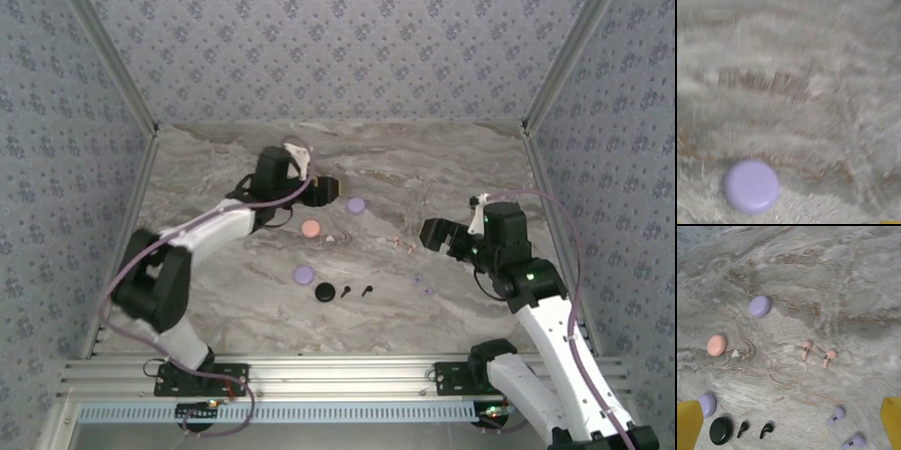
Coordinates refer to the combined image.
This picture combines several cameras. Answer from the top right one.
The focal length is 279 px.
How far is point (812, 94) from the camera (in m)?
0.354
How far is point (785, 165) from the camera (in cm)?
29.1
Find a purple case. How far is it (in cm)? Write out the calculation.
Position in the image: (751, 186)
Edges: (742, 160), (760, 212)
Apparent span = √((760 - 742)² + (212 - 160)²) = 55 px
Physical span ≈ 4.8 cm
Depth = focal length × physical span / apparent span = 279 × 4.8 / 55 = 24.3 cm
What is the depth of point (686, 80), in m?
0.281
